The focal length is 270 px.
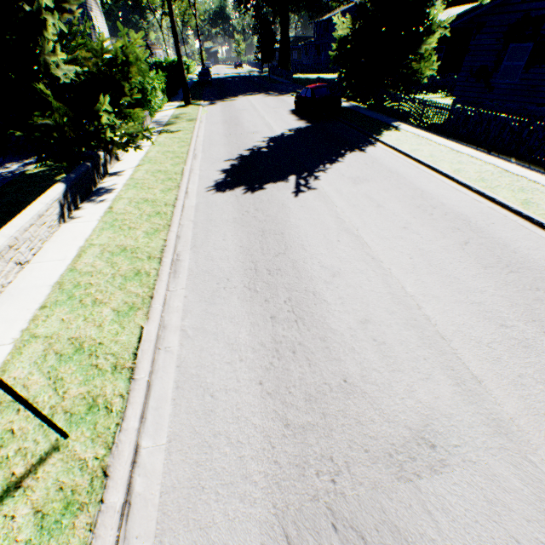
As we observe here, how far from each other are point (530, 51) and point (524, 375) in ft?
58.4

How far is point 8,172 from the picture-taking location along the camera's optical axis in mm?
10922

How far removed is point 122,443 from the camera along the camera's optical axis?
306cm

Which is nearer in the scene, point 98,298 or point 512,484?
point 512,484

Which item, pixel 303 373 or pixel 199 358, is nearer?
pixel 303 373

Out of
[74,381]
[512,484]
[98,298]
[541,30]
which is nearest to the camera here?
[512,484]

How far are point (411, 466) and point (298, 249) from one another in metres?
4.21

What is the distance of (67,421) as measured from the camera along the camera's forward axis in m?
3.26

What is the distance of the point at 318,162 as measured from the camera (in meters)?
10.9

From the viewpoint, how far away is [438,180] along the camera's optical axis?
9094 millimetres

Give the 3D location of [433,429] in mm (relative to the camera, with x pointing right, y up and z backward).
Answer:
(1868, -1829, -3172)

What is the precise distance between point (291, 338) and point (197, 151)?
37.5 feet

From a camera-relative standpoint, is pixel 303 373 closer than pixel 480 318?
Yes

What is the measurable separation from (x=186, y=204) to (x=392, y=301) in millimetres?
6334

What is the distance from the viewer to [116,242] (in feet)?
21.0

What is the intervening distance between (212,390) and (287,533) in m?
1.68

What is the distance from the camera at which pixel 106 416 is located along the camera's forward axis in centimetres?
329

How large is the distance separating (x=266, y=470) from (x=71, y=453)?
2156 millimetres

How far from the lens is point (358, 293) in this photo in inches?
196

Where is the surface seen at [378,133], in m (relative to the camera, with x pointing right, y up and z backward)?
(5.43, 7.14, -13.97)

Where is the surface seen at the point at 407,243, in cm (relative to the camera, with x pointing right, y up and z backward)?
(308, 67, -621)

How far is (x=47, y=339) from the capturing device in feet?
13.8

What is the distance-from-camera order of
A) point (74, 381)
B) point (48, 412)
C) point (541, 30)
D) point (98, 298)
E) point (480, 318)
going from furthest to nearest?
point (541, 30)
point (98, 298)
point (480, 318)
point (74, 381)
point (48, 412)
